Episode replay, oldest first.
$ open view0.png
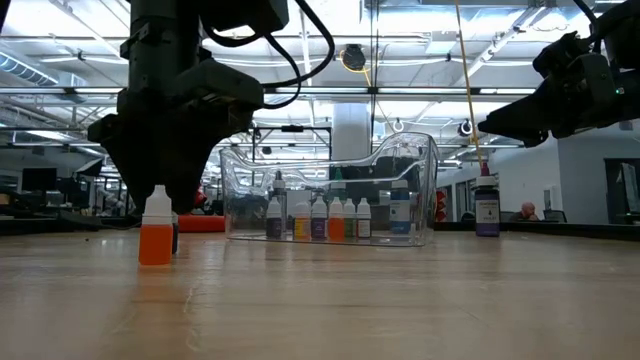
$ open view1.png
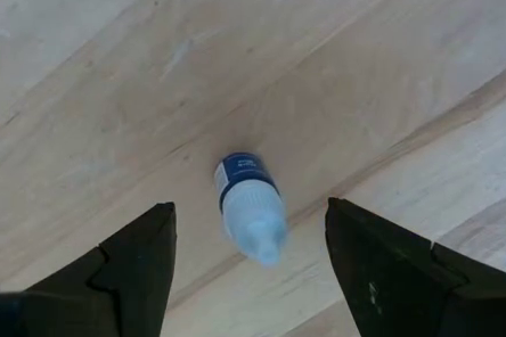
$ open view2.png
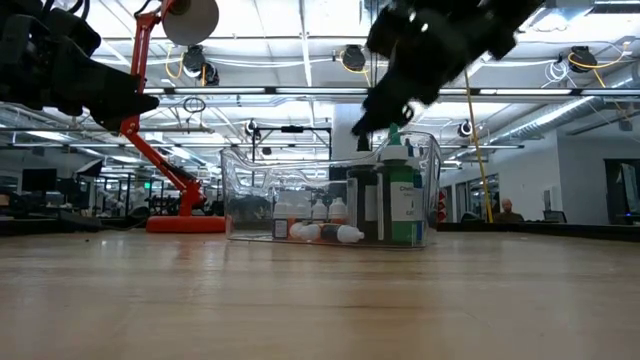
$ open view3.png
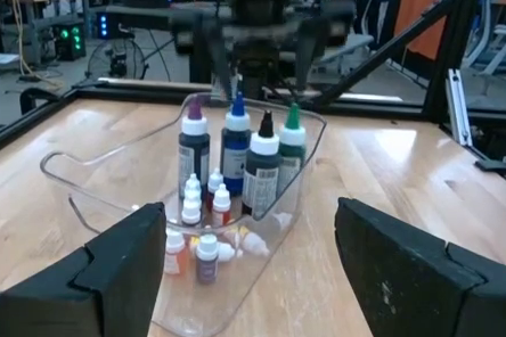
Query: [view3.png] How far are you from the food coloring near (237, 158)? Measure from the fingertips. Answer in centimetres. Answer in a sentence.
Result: The gap is 26 cm.
